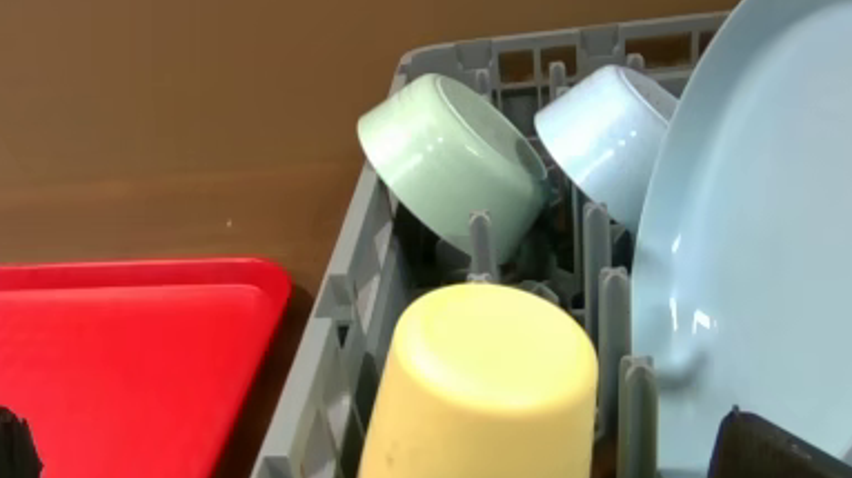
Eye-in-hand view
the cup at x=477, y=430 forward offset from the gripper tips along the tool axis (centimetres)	6.4
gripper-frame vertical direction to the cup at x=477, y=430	down
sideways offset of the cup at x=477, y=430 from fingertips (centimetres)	right by 2.6
